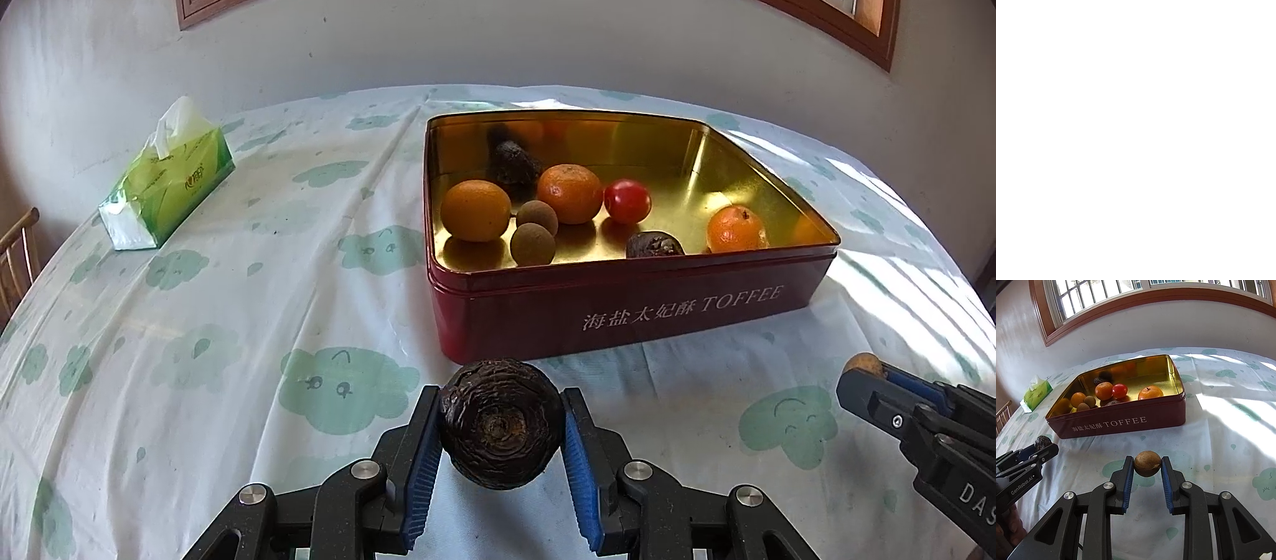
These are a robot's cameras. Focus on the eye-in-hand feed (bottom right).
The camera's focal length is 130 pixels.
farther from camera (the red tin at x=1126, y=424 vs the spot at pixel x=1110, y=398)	the spot at pixel x=1110, y=398
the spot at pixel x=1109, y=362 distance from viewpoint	482 millimeters
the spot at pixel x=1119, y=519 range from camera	108 millimeters
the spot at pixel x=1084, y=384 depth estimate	331 millimeters
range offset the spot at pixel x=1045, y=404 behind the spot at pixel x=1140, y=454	272 millimeters
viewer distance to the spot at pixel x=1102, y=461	168 millimeters
